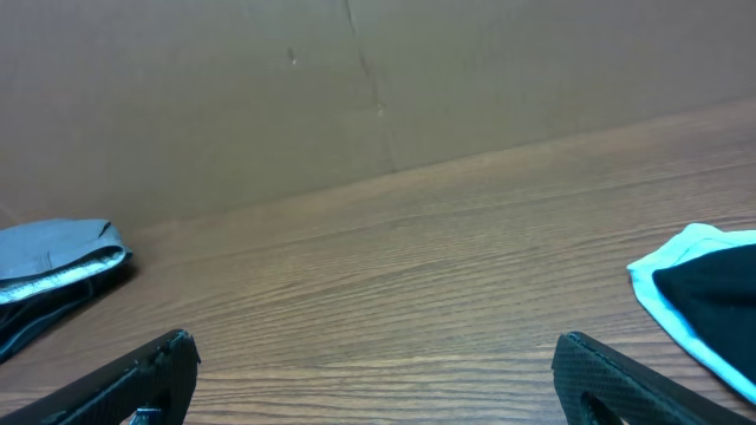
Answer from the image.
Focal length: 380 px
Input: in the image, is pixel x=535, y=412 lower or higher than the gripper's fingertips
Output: Lower
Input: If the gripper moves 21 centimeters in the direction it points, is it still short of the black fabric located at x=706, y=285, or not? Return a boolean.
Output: False
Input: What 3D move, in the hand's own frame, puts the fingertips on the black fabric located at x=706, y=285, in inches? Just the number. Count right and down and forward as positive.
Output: [9.3, 3.5, 6.1]
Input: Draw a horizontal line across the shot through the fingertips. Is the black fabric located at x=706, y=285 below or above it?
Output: Above
